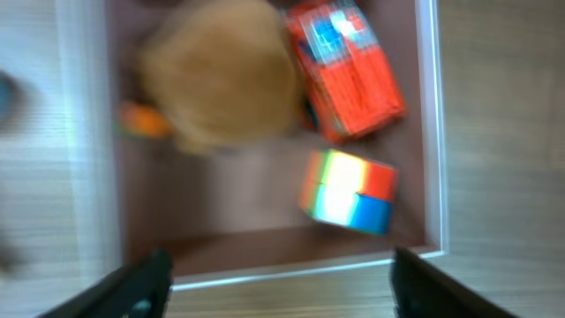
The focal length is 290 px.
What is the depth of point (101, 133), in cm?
22.4
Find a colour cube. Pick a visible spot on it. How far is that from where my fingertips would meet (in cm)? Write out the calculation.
Where the fingertips would meet: at (280, 261), depth ≈ 9.5 cm
Colour cube: at (350, 182), depth ≈ 20.0 cm
Ahead = object depth − fingertip depth = 20.0 − 9.5 = 10.5 cm
Right of the fingertips ≈ 4.7 cm
Down from the fingertips ≈ -1.8 cm
Total distance = √(ahead² + right² + down²) = √(10.5² + 4.7² + (-1.8)²) = 11.6 cm
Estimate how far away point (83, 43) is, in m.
0.221
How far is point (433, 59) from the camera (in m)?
0.266
